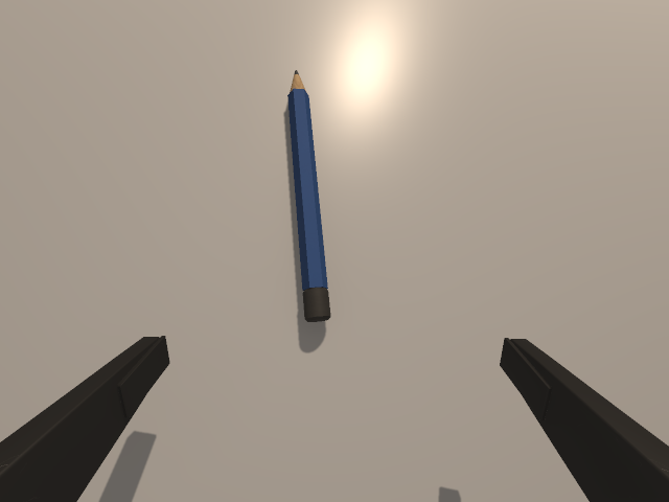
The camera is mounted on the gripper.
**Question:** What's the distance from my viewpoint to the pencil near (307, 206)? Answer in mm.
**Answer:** approx. 140 millimeters

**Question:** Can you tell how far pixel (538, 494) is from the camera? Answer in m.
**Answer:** approx. 0.127 meters

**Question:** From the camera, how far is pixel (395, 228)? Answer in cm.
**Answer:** approx. 15.3 centimeters

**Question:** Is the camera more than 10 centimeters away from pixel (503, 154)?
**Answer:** yes

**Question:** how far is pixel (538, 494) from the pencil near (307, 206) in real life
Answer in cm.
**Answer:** approx. 14.1 centimeters

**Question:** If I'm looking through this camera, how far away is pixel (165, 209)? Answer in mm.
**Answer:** approx. 141 millimeters

